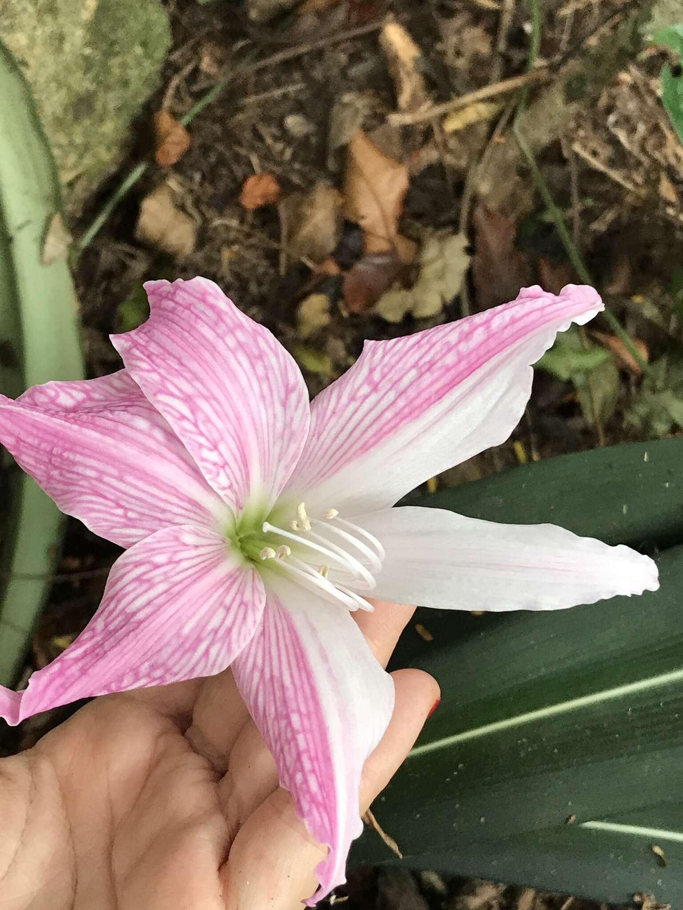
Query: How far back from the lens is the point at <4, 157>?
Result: 28.7cm
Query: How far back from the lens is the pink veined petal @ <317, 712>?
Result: 21.5cm
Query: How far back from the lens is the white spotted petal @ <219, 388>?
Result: 22.5cm
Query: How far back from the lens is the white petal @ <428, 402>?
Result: 22.9cm
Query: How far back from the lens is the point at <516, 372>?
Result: 22.8cm
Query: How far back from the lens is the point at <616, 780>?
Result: 26.7cm
